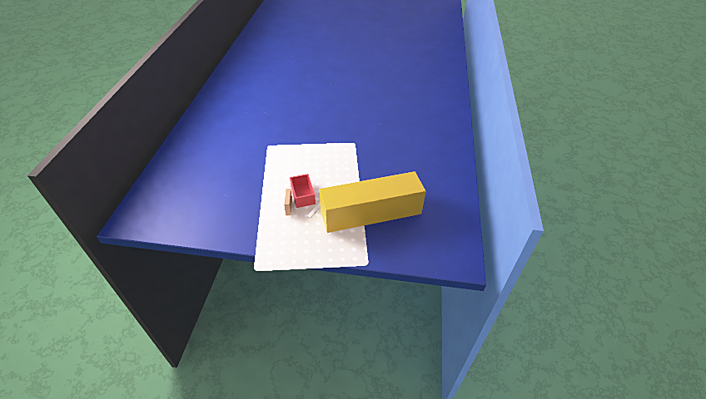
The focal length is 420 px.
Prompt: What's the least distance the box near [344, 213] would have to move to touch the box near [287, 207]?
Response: 77 mm

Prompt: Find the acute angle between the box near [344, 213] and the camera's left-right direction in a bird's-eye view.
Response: 15 deg

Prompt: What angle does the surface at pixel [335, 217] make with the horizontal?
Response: 90 deg

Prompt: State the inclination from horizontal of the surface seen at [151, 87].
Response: 90 deg

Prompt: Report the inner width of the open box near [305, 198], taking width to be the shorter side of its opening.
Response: 45 mm

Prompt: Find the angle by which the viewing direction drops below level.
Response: 47 deg

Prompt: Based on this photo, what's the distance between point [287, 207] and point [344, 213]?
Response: 156 mm

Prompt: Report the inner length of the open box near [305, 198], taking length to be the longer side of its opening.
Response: 76 mm

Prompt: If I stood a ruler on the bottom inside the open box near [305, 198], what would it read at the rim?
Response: 34 mm

